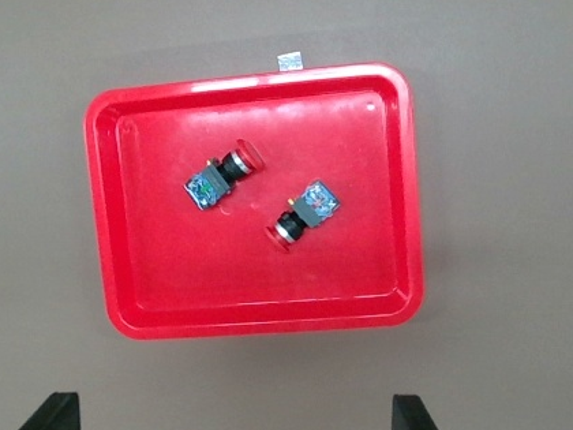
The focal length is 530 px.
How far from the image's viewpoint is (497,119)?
537 mm

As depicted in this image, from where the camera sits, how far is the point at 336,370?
0.58 metres

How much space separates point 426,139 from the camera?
0.54 metres

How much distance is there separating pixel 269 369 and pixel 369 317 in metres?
0.13

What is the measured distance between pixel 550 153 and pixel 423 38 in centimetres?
17.3

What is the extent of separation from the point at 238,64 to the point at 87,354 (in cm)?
36.5

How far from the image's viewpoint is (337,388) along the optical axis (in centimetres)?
58.4

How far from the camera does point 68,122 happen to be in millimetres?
564

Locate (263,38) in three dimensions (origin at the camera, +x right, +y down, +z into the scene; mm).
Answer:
(-24, -181, 540)

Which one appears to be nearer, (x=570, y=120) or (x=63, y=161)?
(x=570, y=120)

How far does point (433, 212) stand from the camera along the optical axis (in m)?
0.55

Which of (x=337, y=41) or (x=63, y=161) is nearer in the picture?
(x=337, y=41)

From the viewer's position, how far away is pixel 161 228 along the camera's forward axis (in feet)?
1.88

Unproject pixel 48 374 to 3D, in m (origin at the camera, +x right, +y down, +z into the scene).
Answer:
(-0.276, 0.185, 0.605)

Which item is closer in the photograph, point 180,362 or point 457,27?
point 457,27

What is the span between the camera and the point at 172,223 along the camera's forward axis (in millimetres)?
570

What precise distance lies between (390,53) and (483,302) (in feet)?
0.90

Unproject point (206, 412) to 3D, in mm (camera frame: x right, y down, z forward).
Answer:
(-91, 224, 598)

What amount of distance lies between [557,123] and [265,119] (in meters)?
0.29

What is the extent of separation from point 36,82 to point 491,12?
480 millimetres

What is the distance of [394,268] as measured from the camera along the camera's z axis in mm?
560
